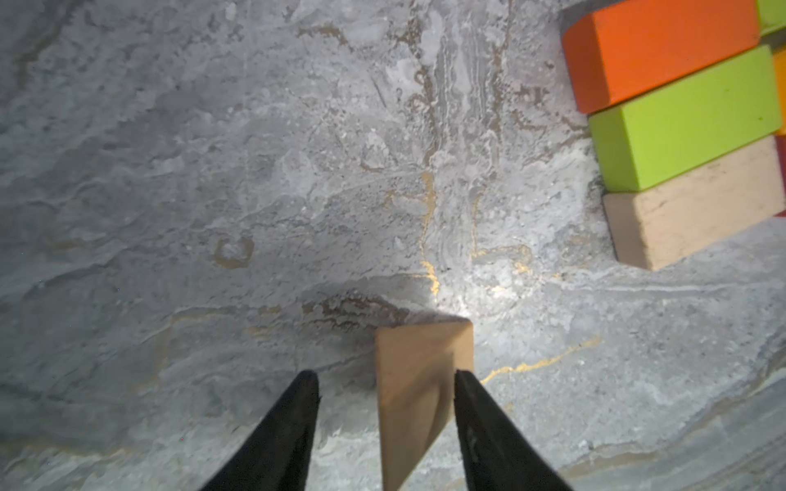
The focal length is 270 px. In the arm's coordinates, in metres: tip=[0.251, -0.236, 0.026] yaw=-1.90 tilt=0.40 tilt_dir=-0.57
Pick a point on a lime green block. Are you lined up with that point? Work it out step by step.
Lime green block: pixel (664, 118)
Going straight down, the gripper lands at: (387, 387)
Gap right in the picture ≈ 0.100 m
Gap up in the picture ≈ 0.088 m
Picture right, in the arm's axes = (cos(yaw), sin(yaw)) = (cos(-1.90), sin(-1.90)) = (-0.323, -0.946)
Picture up, in the arm's axes = (-sin(yaw), cos(yaw)) = (0.946, -0.323)
Move = gap right * picture right + gap up * picture up = 0.100 * (-0.323, -0.946) + 0.088 * (0.946, -0.323) = (0.051, -0.123) m
New position = tip + move = (0.251, -0.236) + (0.051, -0.123) = (0.302, -0.359) m
Length of the move = sqrt(0.051^2 + (-0.123)^2) = 0.133 m
Lined up (within 0.02 m)? 0.133 >= 0.02, so no
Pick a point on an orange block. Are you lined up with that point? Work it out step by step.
Orange block: pixel (640, 43)
Going straight down, the gripper lands at: (387, 387)
Gap right in the picture ≈ 0.089 m
Gap up in the picture ≈ 0.112 m
Picture right, in the arm's axes = (cos(yaw), sin(yaw)) = (cos(-1.90), sin(-1.90)) = (-0.323, -0.946)
Picture up, in the arm's axes = (-sin(yaw), cos(yaw)) = (0.946, -0.323)
Move = gap right * picture right + gap up * picture up = 0.089 * (-0.323, -0.946) + 0.112 * (0.946, -0.323) = (0.077, -0.120) m
New position = tip + move = (0.251, -0.236) + (0.077, -0.120) = (0.328, -0.356) m
Length of the move = sqrt(0.077^2 + (-0.120)^2) = 0.143 m
Lined up (within 0.02 m)? 0.143 >= 0.02, so no
